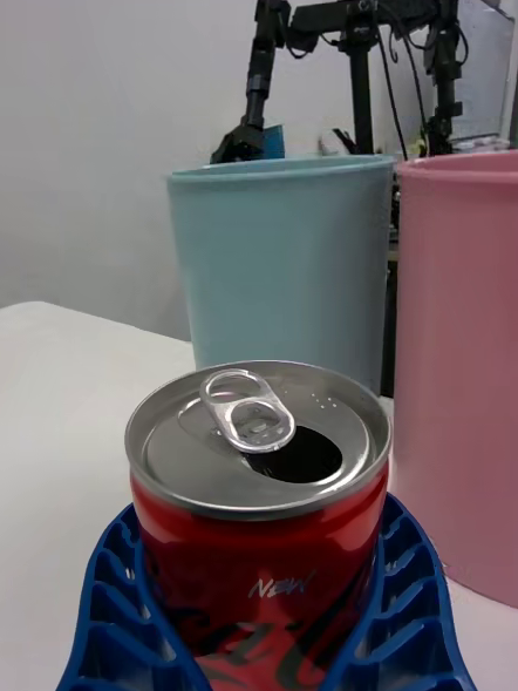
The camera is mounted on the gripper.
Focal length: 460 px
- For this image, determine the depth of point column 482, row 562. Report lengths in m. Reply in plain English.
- Point column 482, row 562 sits 0.25 m from the camera.
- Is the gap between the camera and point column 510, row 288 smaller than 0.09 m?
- Nope
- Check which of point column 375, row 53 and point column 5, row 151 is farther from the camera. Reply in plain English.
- As for point column 375, row 53 and point column 5, row 151, the farther away is point column 375, row 53.
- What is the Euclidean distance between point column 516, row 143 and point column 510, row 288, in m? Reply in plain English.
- The segment joining point column 516, row 143 and point column 510, row 288 has a length of 7.15 m.
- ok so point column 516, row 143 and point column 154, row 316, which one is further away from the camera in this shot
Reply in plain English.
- Between point column 516, row 143 and point column 154, row 316, the greater distance from the camera belongs to point column 516, row 143.
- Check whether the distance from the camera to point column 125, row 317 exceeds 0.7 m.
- Yep
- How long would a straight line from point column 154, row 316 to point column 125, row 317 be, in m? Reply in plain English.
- Measured in 3D, the distance from point column 154, row 316 to point column 125, row 317 is 0.12 m.
